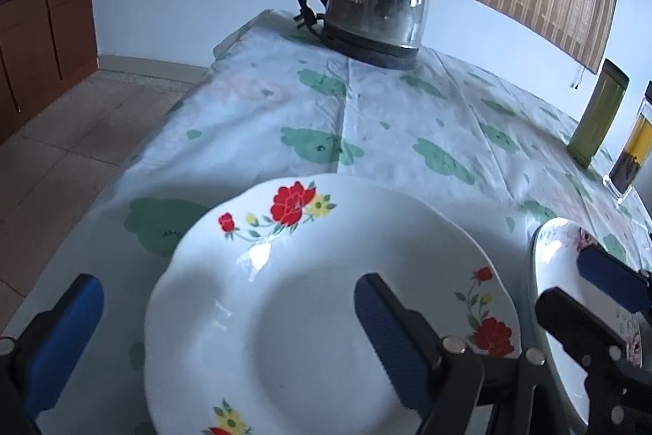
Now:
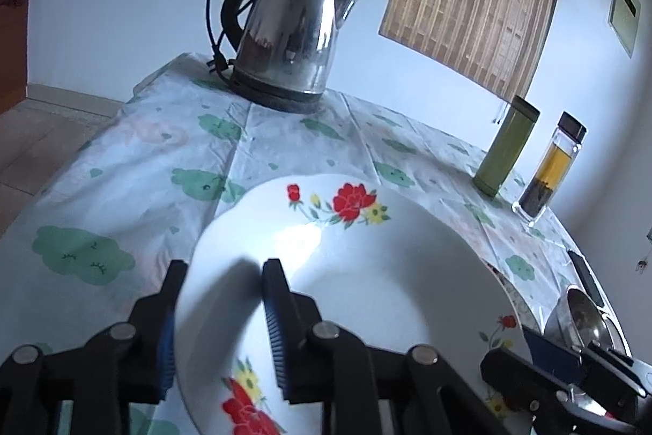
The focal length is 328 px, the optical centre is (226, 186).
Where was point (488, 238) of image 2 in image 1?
[588, 214]
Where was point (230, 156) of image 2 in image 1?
[340, 114]
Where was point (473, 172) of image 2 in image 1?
[566, 140]
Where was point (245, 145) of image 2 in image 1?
[353, 102]
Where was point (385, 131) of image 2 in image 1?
[482, 91]
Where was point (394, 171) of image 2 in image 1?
[499, 134]
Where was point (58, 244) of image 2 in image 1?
[156, 219]
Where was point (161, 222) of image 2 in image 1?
hidden
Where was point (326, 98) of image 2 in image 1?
[420, 54]
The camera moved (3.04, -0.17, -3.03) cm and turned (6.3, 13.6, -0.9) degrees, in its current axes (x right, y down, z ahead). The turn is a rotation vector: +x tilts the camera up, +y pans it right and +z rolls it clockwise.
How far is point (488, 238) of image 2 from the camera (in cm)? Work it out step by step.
Match in image 1: (588, 214)
Lens distortion: too large to triangulate
Depth by eye ≈ 32.7 cm
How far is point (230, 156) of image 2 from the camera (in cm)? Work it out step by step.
Match in image 1: (340, 114)
Lens distortion: too large to triangulate
Depth by eye ≈ 33.8 cm
